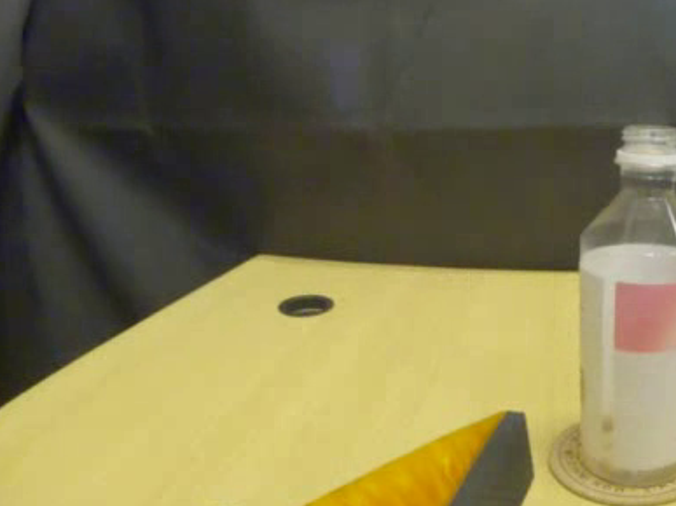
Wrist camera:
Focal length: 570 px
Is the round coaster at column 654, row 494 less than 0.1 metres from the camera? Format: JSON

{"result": false}

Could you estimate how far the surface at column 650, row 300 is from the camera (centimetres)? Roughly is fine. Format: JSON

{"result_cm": 21}

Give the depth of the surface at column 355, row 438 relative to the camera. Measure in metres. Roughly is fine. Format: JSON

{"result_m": 0.36}

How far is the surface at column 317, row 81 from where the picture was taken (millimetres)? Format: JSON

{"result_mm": 653}

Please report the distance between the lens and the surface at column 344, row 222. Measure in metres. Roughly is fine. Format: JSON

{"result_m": 0.70}

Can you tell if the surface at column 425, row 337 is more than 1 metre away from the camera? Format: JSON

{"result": false}

